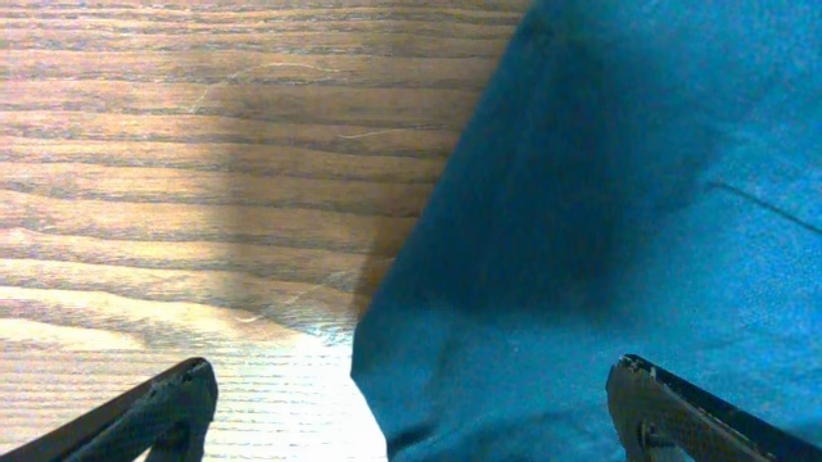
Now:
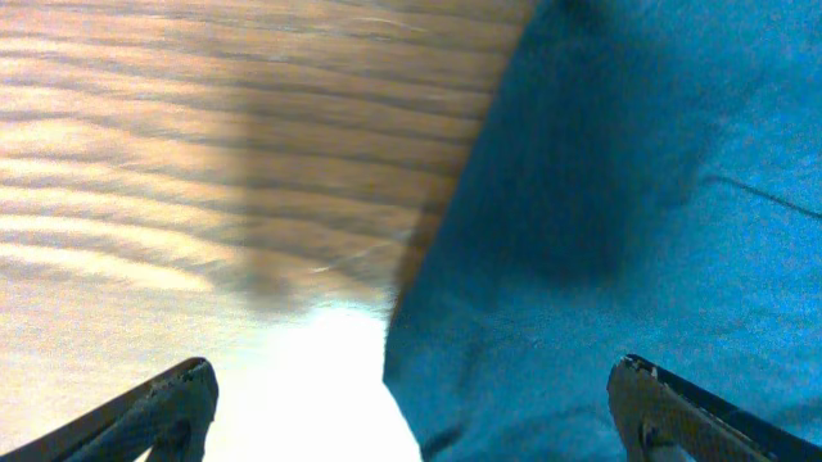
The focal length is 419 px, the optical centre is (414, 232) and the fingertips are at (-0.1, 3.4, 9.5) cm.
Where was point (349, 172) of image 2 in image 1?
[325, 192]
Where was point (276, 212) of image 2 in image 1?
[248, 238]
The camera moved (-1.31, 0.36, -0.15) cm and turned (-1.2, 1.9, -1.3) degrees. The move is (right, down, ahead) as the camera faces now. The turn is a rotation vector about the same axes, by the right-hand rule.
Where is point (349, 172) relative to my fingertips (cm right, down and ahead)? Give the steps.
In image 1: (325, 192)
Lens distortion: small
Without the rotation = (325, 192) rotated by (1.2, -1.9, 1.3) degrees = (311, 181)
Disparity in x = 311 − 349 = -38 px
Pixels from centre = 311 − 414 = -103 px
Depth = (focal length × move right − pixels from centre × move ahead) ÷ disparity = (419 × (-1.31) − (-103) × (-0.15)) ÷ (-38) = (-548.89 − 15.45) ÷ (-38) = -564.34 ÷ (-38) = 14.9 cm
Right of the camera = (x − centre x) × depth ÷ focal length = (349 − 414) × 14.9 ÷ 419 = -2.3 cm
Down from the camera = (y − centre y) × depth ÷ focal length = (172 − 232) × 14.9 ÷ 419 = -2.1 cm
From the fingertips = (right, down, depth) − fingertips = (-2.3, -2.1, 14.9) − (-0.1, 3.4, 9.5) = (-2.2, -5.5, 5.4) cm
Is that point where the fingertips would close? no
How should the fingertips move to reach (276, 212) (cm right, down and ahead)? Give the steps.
In image 1: (248, 238)
Lens distortion: small
Without the rotation = (248, 238) rotated by (1.2, -1.9, 1.3) degrees = (232, 225)
Disparity in x = 232 − 276 = -44 px
Pixels from centre = 232 − 414 = -182 px
Depth = (focal length × move right − pixels from centre × move ahead) ÷ disparity = (419 × (-1.31) − (-182) × (-0.15)) ÷ (-44) = (-548.89 − 27.3) ÷ (-44) = -576.19 ÷ (-44) = 13.1 cm
Right of the camera = (x − centre x) × depth ÷ focal length = (276 − 414) × 13.1 ÷ 419 = -4.3 cm
Down from the camera = (y − centre y) × depth ÷ focal length = (212 − 232) × 13.1 ÷ 419 = -0.6 cm
From the fingertips = (right, down, depth) − fingertips = (-4.3, -0.6, 13.1) − (-0.1, 3.4, 9.5) = (-4.2, -4.0, 3.6) cm
Is that point where the fingertips would close? no
